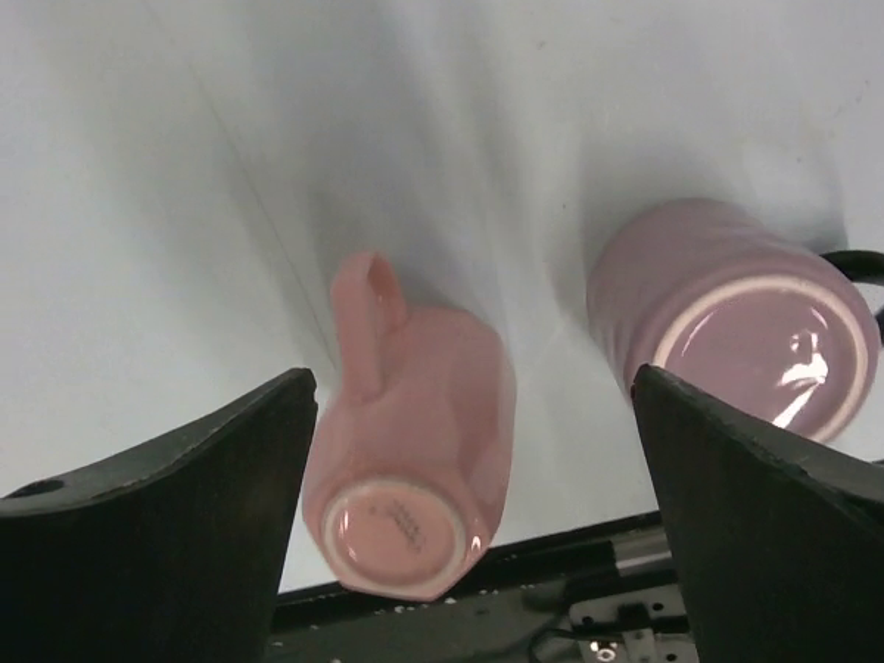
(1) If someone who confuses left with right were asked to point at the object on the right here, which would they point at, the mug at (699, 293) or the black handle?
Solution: the mug
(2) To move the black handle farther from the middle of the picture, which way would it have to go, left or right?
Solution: right
